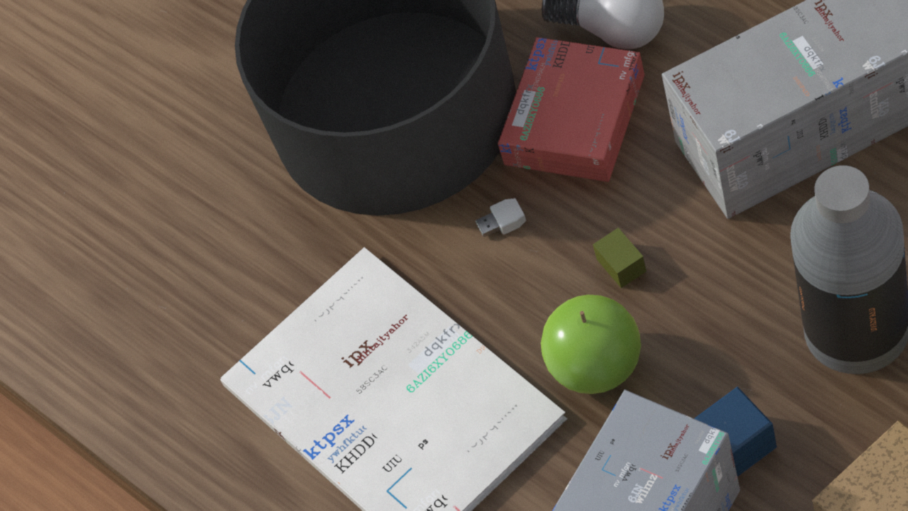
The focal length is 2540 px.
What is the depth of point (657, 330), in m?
1.568
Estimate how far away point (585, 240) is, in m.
1.613
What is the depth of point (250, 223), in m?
1.669
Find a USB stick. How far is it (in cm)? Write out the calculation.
Pixel: (501, 218)
Opposite edges: (479, 229), (520, 208)
Apparent size = sqrt((520 - 479)**2 + (229 - 208)**2) = 46 px
Real size ~ 2.9 cm
Distance from the camera = focal length * real size / apparent size = 2540 * 2.9 / 46 = 160.1 cm
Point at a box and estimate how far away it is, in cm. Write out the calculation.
Pixel: (572, 109)
Opposite edges: (550, 171), (592, 46)
Apparent size = sqrt((592 - 550)**2 + (171 - 46)**2) = 132 px
Real size ~ 9.0 cm
Distance from the camera = focal length * real size / apparent size = 2540 * 9.0 / 132 = 173.2 cm
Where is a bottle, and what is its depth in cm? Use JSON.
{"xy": [850, 274], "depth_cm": 143.4}
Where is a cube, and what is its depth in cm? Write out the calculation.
Pixel: (741, 428)
Opposite edges: (718, 400), (761, 458)
Apparent size = sqrt((761 - 718)**2 + (458 - 400)**2) = 72 px
Real size ~ 4.3 cm
Distance from the camera = focal length * real size / apparent size = 2540 * 4.3 / 72 = 151.7 cm
